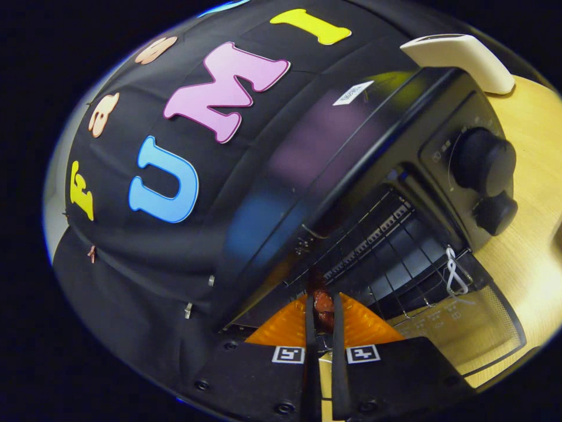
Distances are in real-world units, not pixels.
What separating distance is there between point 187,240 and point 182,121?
19.73 inches

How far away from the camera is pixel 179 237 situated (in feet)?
2.29

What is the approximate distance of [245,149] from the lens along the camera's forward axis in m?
0.56

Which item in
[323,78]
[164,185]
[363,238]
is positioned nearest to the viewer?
[363,238]

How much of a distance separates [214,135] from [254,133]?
12.9 centimetres

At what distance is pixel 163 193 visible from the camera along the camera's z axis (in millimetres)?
615

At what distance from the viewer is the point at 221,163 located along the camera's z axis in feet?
1.89

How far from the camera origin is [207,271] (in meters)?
0.78

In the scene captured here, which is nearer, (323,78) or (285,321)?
(285,321)

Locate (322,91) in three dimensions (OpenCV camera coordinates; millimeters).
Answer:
(98, -406, 453)

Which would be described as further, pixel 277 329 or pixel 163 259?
pixel 163 259

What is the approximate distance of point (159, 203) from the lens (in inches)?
24.90

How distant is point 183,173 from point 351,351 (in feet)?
2.22

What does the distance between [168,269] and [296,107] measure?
90.3 cm

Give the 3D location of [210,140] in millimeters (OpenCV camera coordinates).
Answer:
(-230, -248, 535)

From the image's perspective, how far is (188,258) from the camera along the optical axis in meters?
0.74

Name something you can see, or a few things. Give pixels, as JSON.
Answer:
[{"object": "table", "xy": [538, 193]}, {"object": "open toaster oven", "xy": [386, 193]}]

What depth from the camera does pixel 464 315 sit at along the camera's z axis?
94 millimetres
